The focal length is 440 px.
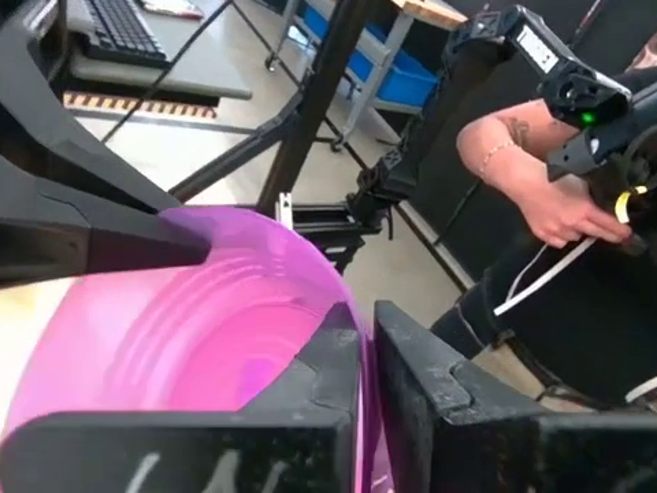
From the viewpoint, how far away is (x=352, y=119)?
3.268m

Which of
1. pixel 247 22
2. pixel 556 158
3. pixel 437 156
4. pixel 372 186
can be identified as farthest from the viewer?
pixel 247 22

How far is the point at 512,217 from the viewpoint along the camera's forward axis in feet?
7.424

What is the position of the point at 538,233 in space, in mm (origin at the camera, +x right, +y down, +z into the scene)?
(254, -16, 537)

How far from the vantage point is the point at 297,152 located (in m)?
0.654

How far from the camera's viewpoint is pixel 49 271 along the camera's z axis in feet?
0.465

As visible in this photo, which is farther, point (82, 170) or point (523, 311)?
point (523, 311)

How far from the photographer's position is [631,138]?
403mm

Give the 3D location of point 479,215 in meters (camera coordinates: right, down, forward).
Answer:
(0.837, -0.170, 2.464)

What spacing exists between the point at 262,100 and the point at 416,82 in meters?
1.102

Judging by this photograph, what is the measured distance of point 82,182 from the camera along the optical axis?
0.142m

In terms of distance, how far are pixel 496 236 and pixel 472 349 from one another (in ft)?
5.667

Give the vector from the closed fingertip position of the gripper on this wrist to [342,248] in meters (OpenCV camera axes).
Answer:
(0.019, -0.016, 0.794)

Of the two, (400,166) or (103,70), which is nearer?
(400,166)

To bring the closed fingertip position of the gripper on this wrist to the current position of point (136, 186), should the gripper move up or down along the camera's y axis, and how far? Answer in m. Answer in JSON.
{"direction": "up", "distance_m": 0.040}

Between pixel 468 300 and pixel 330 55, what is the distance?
1.558 feet

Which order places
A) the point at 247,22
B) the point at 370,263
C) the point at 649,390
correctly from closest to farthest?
the point at 649,390 → the point at 370,263 → the point at 247,22

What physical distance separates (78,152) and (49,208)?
0.081 ft

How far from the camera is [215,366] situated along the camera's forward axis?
166 mm

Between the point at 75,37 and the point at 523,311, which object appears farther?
the point at 75,37

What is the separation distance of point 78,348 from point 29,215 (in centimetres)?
5.8

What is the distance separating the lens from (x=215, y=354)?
6.54 inches

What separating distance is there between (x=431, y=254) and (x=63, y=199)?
262.1 centimetres

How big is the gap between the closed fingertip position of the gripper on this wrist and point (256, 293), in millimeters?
58

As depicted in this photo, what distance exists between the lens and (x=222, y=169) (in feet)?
2.089

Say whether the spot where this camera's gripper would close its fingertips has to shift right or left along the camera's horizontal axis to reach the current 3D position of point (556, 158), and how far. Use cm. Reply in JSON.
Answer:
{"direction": "right", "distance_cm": 23.1}

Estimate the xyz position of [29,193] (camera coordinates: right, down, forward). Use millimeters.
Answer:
(-83, -15, 122)
